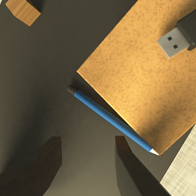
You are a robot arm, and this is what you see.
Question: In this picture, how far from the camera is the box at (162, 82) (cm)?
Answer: 7.9 centimeters

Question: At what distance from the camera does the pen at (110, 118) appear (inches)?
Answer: 6.7 inches

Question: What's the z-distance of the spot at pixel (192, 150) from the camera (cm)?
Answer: 14.9 centimeters

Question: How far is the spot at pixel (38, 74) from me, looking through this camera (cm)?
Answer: 21.9 centimeters

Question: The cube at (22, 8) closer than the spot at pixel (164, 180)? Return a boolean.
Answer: false

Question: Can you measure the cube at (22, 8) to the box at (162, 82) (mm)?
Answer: 216 millimeters

